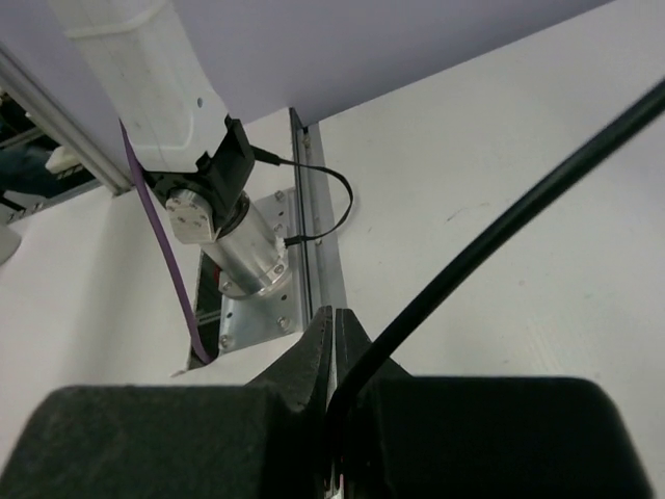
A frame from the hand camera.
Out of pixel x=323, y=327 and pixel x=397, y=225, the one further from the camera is pixel x=397, y=225.
